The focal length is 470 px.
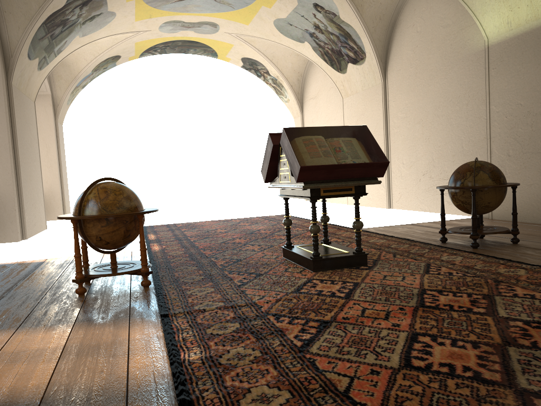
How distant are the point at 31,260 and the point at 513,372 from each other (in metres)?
8.48

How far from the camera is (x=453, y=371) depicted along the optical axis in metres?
2.99

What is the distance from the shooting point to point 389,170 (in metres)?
15.6

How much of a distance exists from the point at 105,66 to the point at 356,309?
19.9 meters

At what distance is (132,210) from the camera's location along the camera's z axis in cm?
600

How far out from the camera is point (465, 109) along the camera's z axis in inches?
468

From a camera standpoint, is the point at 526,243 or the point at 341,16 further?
the point at 341,16

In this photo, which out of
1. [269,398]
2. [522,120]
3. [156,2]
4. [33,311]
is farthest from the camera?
[156,2]

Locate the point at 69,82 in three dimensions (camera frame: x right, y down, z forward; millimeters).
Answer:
(-8367, -5393, 19497)

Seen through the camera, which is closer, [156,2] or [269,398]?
[269,398]

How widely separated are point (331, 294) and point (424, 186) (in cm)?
978

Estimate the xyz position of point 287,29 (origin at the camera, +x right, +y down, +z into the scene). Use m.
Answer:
(0.64, -6.78, 17.42)

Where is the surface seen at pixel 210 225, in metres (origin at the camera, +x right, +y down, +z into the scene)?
(-1.71, 0.39, 13.27)

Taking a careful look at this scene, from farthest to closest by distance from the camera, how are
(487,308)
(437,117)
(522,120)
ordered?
(437,117), (522,120), (487,308)

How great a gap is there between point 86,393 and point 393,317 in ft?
8.34

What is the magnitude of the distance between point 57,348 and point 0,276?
4.27m

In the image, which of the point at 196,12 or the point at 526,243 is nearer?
the point at 526,243

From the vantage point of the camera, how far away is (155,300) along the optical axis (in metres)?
5.33

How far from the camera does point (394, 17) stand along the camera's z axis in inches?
572

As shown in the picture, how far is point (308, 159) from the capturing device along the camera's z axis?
5.91m

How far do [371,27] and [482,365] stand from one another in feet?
44.2

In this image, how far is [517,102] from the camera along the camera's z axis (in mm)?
10185

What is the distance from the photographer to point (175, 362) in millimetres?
3413
